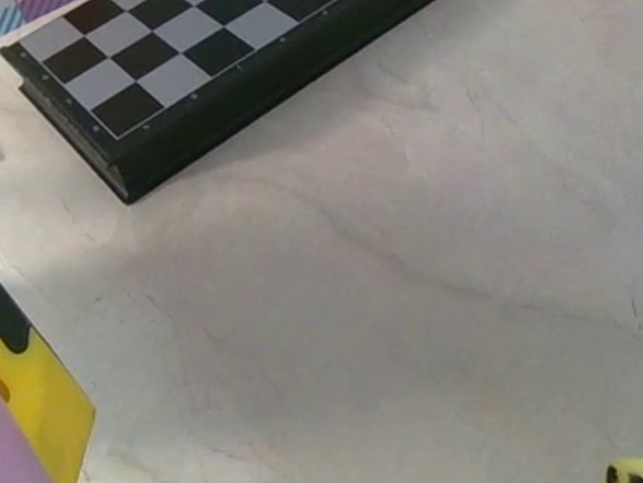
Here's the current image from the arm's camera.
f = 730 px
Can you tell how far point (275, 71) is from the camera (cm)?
51.7
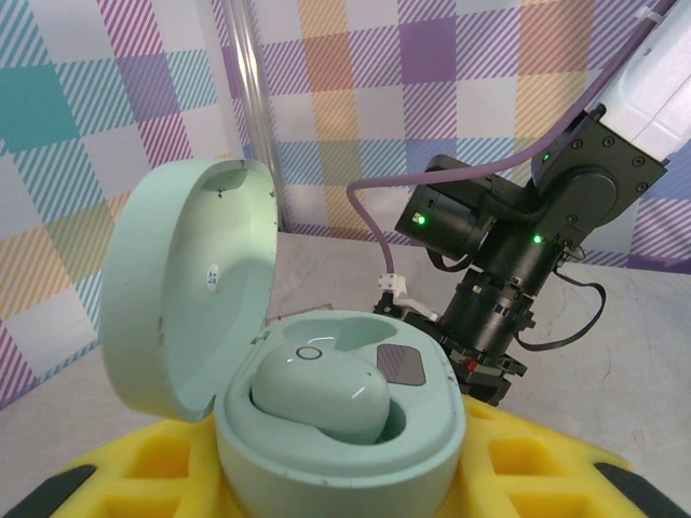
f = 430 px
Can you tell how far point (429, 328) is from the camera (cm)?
33.0
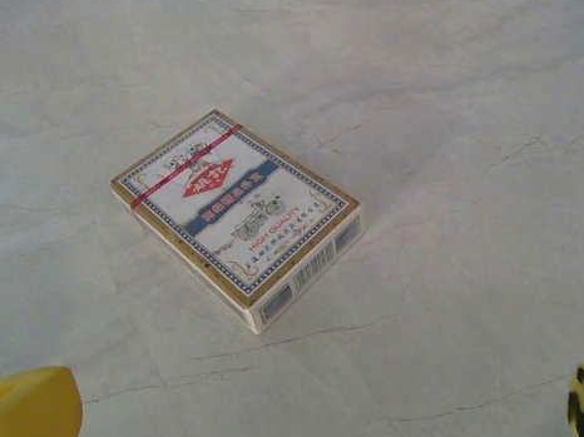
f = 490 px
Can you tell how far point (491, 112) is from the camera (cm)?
23.2
